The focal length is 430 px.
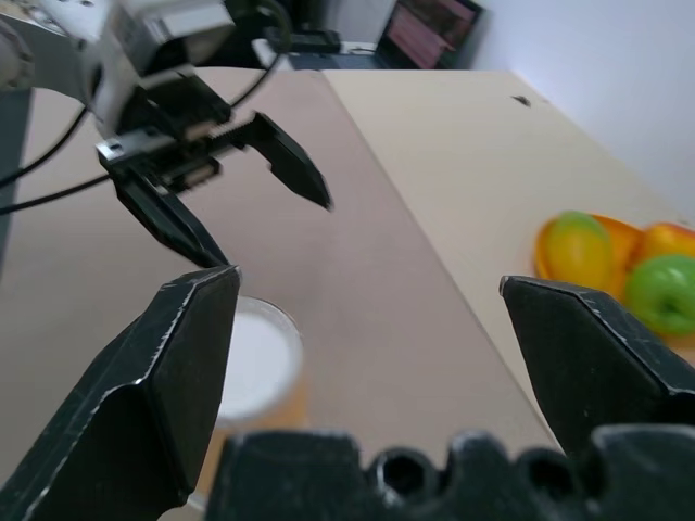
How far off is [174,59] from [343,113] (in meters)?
0.438

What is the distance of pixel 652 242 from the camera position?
0.449 m

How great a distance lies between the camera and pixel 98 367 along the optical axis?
6.1cm

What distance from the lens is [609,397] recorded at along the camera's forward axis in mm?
66

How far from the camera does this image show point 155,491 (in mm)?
64

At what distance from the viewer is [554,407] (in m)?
0.082

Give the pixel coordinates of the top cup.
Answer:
(252, 369)

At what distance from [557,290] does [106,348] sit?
3.07 inches

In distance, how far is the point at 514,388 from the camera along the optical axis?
36.3cm

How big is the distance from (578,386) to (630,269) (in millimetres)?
476

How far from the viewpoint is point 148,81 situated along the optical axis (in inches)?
8.59

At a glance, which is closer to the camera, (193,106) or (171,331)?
(171,331)

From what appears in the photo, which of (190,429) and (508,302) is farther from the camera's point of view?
(508,302)

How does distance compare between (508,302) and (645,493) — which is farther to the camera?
(508,302)

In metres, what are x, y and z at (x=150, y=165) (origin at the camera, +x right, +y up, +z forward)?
(-0.102, 0.050, 0.226)

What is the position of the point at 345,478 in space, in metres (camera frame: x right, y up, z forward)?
(0.000, -0.024, 0.048)

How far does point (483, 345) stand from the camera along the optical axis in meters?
0.387
